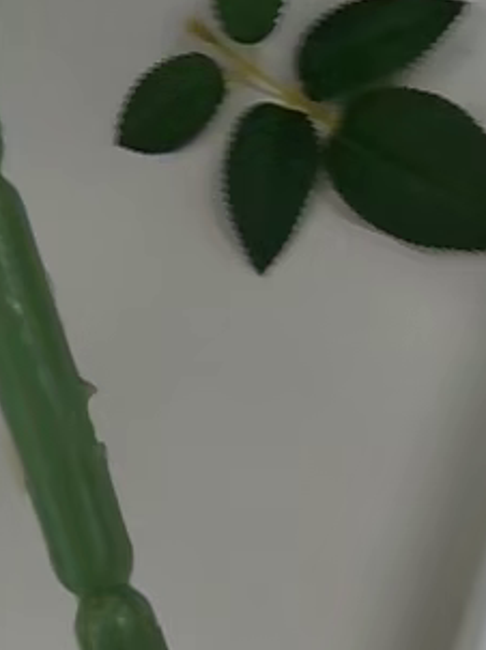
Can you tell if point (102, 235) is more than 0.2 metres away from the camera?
yes
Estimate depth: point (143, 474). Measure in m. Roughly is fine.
about 0.27 metres
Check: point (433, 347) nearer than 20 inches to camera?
yes
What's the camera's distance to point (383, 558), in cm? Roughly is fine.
about 24 centimetres
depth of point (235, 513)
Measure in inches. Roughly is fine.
about 10 inches
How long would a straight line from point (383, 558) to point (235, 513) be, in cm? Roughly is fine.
about 5 centimetres
